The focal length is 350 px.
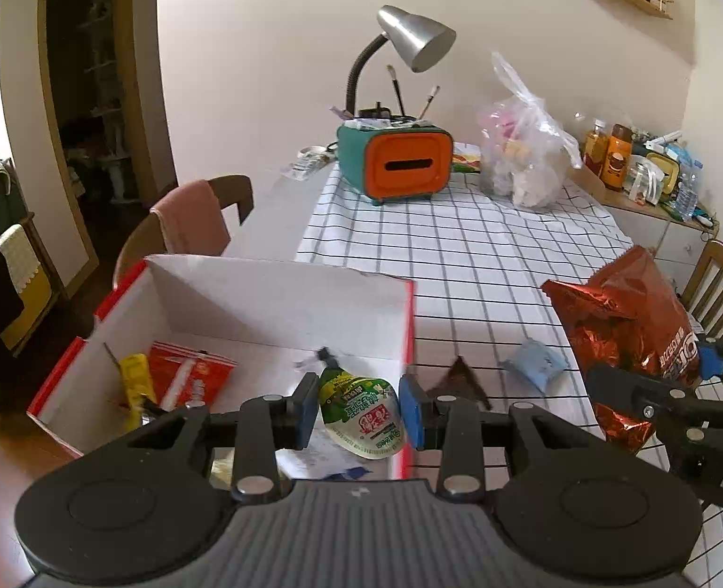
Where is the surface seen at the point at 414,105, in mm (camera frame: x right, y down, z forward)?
(154, -548, 912)

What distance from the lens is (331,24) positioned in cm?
76.3

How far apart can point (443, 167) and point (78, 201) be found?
321.9 centimetres

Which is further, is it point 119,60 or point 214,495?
point 119,60

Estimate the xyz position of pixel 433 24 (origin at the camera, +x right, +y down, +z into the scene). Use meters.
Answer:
(0.149, -0.555, 0.559)

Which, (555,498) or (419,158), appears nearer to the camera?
(555,498)

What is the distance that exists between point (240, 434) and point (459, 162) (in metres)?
0.869

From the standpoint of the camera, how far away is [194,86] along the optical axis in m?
0.869

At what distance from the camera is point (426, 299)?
44.4 cm

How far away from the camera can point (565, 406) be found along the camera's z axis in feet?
1.031

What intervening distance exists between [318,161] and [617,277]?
779 mm

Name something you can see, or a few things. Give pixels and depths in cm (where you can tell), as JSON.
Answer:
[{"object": "pink cloth", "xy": [188, 221], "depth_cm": 62.3}, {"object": "desk lamp", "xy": [409, 37], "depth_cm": 57.8}, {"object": "red box", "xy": [278, 294], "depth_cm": 32.8}, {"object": "light blue packet", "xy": [535, 363], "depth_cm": 33.3}, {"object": "clear plastic bag", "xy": [523, 158]}, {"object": "green-lidded jelly cup", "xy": [363, 419], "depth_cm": 12.9}]

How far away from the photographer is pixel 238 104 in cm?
91.3

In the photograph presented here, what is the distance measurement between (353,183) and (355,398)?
572mm

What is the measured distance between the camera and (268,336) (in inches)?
14.25

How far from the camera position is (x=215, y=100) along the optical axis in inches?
35.48

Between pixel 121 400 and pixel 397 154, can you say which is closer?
pixel 121 400

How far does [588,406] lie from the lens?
1.024 feet
